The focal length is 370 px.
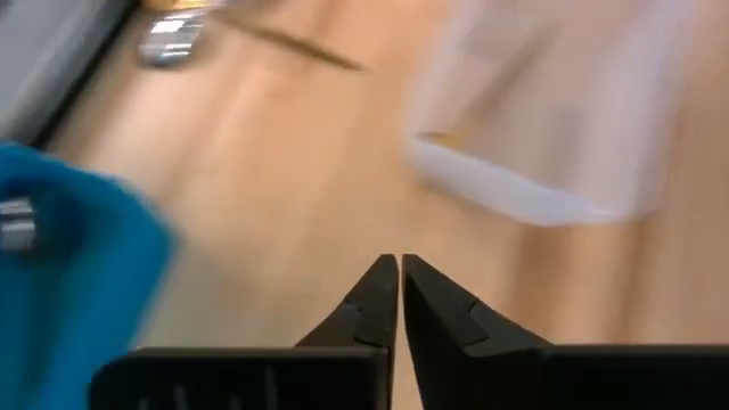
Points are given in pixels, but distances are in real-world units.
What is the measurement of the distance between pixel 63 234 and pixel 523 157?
0.313 metres

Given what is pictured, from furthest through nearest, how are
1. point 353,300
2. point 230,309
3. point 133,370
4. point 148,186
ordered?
point 148,186 > point 230,309 > point 353,300 > point 133,370

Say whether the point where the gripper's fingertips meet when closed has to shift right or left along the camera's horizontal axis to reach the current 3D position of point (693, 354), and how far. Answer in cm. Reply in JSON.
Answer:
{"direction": "right", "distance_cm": 2.1}

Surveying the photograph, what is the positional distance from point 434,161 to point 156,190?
190mm

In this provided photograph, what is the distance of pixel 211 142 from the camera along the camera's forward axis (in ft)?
0.845

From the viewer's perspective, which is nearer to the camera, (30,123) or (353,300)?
(353,300)

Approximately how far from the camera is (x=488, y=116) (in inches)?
10.55

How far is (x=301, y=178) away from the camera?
0.252m

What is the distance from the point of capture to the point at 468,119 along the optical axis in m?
0.267

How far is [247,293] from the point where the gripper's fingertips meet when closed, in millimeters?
151

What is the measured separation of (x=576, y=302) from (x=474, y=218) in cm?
8.3

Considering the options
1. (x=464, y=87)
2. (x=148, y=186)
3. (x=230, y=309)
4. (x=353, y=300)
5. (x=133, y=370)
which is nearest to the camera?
(x=133, y=370)

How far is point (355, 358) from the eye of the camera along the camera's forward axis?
3.4 centimetres

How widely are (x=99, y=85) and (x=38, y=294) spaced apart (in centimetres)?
14.9

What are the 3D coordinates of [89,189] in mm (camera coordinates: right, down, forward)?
(-151, -10, 198)

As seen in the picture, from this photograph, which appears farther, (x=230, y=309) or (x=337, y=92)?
(x=337, y=92)

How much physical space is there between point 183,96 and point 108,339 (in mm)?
168

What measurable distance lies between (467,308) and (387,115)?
0.702 feet

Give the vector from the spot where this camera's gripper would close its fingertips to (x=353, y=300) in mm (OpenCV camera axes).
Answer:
(-13, -1, -35)

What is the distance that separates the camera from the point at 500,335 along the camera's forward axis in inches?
2.38

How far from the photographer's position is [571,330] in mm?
228

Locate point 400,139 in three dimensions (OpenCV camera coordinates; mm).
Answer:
(24, -49, 262)

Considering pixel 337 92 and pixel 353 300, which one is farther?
pixel 337 92

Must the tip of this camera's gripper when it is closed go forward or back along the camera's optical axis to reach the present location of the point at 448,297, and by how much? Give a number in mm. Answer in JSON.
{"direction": "back", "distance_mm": 34}

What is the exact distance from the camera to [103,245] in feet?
0.772

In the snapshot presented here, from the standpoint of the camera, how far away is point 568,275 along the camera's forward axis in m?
0.237

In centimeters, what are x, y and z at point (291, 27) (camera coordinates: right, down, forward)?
(-5.9, -14.1, 28.6)
